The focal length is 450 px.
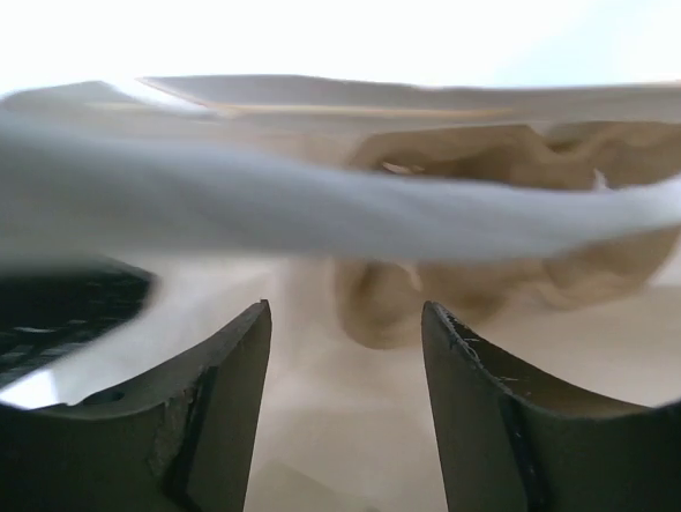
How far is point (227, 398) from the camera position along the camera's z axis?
10.1 centimetres

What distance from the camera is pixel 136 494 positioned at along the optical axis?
62 mm

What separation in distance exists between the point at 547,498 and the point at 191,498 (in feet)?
0.192

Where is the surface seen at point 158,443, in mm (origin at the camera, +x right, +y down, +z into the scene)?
(-27, 27, 66)

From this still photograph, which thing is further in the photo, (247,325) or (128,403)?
(247,325)

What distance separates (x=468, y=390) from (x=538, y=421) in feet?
0.117

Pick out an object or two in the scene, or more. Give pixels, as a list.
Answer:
- blurred white handle (323, 200)

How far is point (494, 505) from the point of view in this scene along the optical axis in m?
0.079

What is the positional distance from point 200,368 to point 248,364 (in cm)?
3.0

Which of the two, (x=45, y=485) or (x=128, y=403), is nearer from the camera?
(x=45, y=485)

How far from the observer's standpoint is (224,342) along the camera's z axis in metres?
0.108

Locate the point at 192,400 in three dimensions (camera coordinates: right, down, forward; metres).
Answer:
(-0.026, 0.025, 0.079)

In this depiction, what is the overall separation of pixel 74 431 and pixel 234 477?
0.071 meters

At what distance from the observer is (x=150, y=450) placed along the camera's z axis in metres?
0.063

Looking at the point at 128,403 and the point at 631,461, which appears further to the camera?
the point at 128,403

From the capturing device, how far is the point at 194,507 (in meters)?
0.080

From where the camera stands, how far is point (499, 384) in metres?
0.081

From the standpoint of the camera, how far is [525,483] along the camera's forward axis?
64mm
